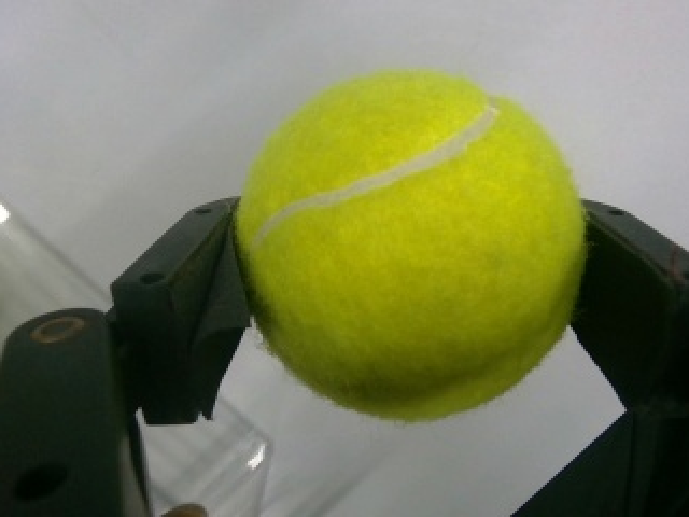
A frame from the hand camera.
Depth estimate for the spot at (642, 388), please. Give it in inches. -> 3.0 inches
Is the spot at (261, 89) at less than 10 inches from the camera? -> Yes
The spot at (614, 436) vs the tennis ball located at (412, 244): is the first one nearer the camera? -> No
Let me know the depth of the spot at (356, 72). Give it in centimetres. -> 19.8 centimetres
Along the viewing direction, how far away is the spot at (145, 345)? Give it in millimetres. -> 76 millimetres
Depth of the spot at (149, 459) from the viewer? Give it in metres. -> 0.220 metres
